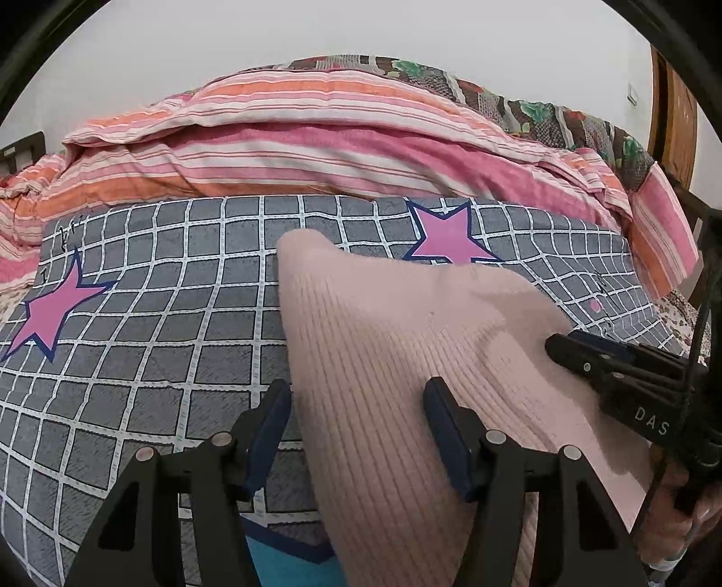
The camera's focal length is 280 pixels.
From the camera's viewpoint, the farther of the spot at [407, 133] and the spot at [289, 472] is the spot at [407, 133].
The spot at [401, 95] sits 277 mm from the camera.
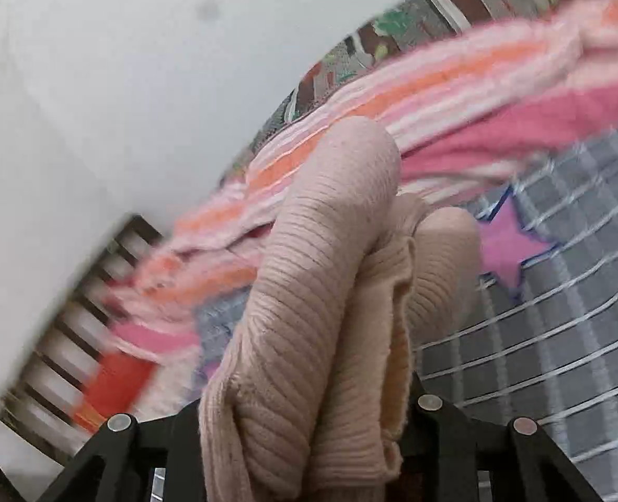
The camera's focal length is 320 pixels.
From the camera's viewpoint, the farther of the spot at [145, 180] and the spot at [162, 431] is the spot at [145, 180].
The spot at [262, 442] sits 60 mm from the camera.
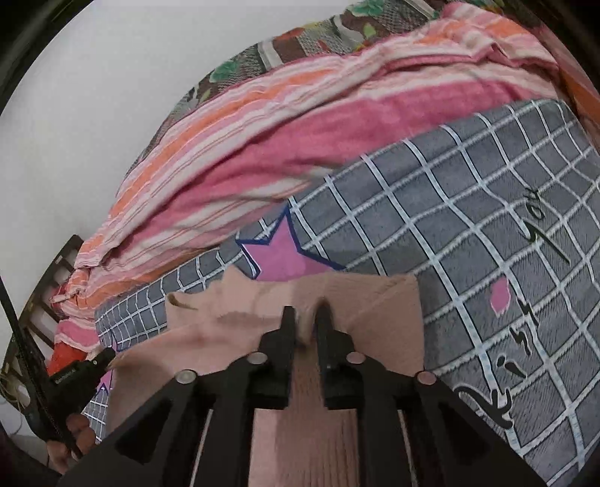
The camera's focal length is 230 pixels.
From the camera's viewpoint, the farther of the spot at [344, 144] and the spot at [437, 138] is the spot at [344, 144].
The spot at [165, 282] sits 308 mm from the camera.
